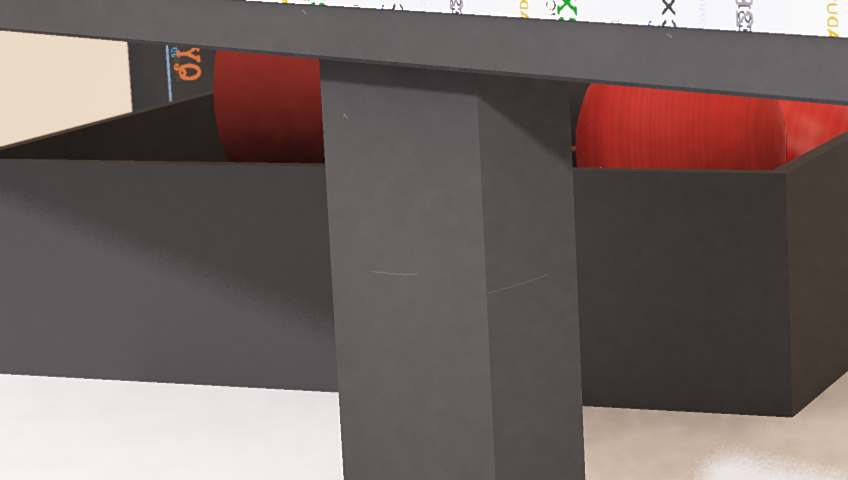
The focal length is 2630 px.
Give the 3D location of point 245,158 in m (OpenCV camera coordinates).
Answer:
(-0.064, -0.029, 0.950)

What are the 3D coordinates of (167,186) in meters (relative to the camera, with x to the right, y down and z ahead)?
(-0.085, -0.018, 0.875)

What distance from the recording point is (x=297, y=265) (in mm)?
860

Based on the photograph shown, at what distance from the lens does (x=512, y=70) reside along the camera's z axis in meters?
0.515

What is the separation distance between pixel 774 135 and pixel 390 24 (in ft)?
1.392

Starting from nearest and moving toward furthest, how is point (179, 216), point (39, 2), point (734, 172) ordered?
1. point (39, 2)
2. point (734, 172)
3. point (179, 216)

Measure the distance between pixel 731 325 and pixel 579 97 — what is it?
1.066 feet

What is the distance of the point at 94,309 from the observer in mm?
896

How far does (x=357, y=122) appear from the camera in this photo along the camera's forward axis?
574 mm

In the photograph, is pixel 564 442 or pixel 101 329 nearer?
pixel 564 442

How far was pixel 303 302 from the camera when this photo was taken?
2.827ft

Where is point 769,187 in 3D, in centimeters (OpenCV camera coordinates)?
(10.4, -1.6, 78.9)

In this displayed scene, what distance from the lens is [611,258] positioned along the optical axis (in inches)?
32.06

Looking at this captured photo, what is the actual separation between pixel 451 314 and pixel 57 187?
362 mm

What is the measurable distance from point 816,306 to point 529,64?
331mm

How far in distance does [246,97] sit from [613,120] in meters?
0.131

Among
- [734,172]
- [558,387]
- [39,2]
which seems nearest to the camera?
[558,387]

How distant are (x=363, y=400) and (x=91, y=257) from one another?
322 mm

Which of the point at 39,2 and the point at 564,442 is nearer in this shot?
the point at 564,442

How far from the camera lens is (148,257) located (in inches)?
34.77

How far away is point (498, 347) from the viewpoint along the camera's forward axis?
550 millimetres

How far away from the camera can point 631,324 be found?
2.675 ft
